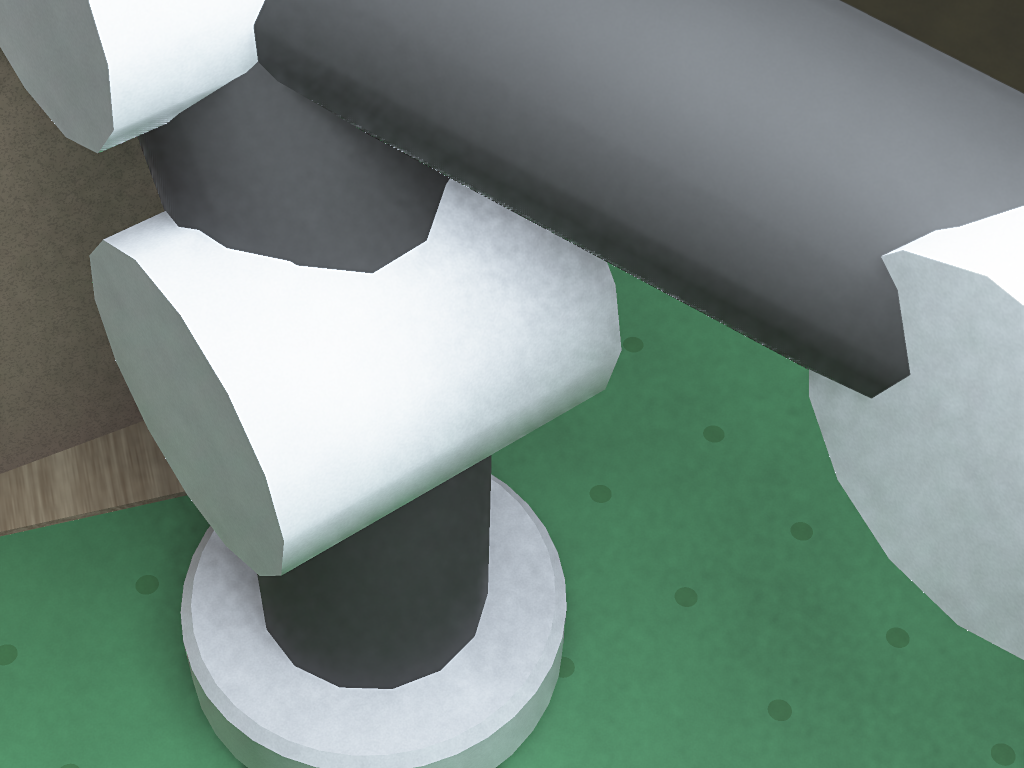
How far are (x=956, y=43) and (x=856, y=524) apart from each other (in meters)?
1.400

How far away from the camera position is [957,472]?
1.201 feet

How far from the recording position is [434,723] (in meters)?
0.548

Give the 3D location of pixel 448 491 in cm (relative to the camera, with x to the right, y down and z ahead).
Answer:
(-1.8, 3.1, 48.7)

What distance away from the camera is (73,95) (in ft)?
1.296

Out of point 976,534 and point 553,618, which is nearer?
point 976,534

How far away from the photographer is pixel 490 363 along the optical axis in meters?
0.439

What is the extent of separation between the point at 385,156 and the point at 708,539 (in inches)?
10.71

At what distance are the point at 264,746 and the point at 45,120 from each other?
0.213m

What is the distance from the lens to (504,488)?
1.997 feet

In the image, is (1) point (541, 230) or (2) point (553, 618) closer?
(1) point (541, 230)

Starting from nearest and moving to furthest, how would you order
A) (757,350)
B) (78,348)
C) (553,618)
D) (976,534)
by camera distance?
(976,534) → (553,618) → (78,348) → (757,350)

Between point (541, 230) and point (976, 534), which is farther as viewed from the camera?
point (541, 230)

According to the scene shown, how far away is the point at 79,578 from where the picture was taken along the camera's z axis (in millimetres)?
620

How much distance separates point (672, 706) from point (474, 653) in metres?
0.078

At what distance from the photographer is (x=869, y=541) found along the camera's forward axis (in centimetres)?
64.0

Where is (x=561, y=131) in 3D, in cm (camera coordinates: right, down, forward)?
(1.1, -5.5, 36.5)

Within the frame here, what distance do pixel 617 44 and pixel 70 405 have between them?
0.348 meters

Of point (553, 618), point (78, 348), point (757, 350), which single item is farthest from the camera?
point (757, 350)

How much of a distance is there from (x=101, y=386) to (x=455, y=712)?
19.5cm

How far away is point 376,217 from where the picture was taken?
0.420 metres

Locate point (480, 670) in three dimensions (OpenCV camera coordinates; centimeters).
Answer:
(-1.1, 9.6, 56.1)

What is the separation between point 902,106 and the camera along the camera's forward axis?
0.355m
